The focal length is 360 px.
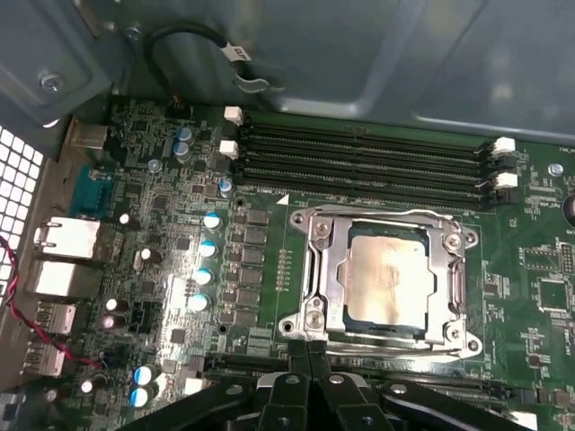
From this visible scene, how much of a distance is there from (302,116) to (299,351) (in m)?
0.130

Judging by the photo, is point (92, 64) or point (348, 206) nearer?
point (92, 64)

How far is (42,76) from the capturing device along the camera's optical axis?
0.420ft

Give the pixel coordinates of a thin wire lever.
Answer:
(386, 213)

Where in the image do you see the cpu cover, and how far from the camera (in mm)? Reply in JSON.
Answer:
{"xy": [328, 269], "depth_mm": 180}

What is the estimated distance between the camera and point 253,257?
179 millimetres

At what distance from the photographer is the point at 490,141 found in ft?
0.634

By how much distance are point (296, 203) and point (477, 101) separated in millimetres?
107

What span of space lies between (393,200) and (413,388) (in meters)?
0.108

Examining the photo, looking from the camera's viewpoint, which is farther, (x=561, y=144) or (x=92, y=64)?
(x=561, y=144)

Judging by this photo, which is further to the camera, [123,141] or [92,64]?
[123,141]

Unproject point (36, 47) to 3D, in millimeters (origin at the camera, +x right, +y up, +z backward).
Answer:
(-85, 59, -120)

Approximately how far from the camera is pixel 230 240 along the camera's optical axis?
187 millimetres

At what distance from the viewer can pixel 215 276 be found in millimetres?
182

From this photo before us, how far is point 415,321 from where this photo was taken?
0.173 meters

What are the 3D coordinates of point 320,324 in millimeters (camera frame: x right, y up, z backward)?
(17, -51, -173)

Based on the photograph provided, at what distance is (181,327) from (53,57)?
12.6cm

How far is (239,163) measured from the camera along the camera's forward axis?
7.35 inches

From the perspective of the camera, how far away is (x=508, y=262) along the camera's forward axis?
19.1cm
